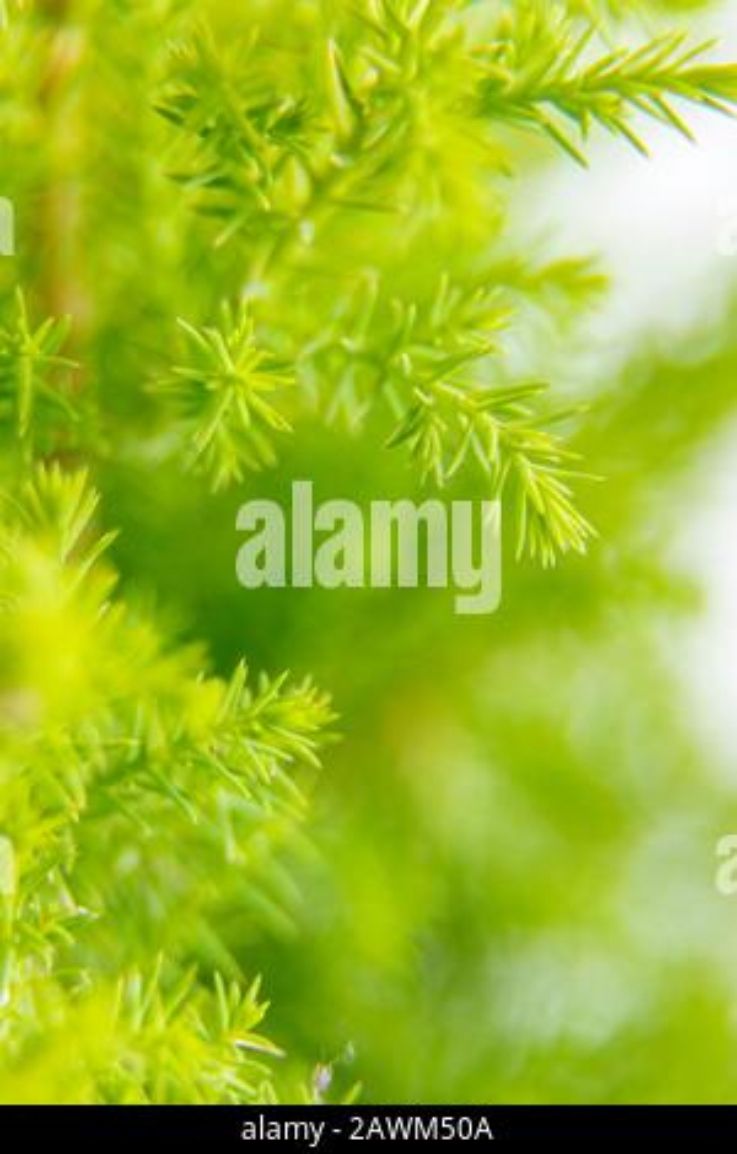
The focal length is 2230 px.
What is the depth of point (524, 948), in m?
0.307
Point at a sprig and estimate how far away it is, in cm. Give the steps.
Location: (227, 398)
Edges: (224, 308), (232, 482)
Size in the image = sqrt((232 - 224)**2 + (482 - 308)**2) = 174 px
Physical size ~ 1.8 cm
Depth = focal length * physical size / size in the image = 2230 * 1.8 / 174 = 23.1 cm
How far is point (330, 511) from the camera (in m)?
0.279
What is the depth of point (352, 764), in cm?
30.9
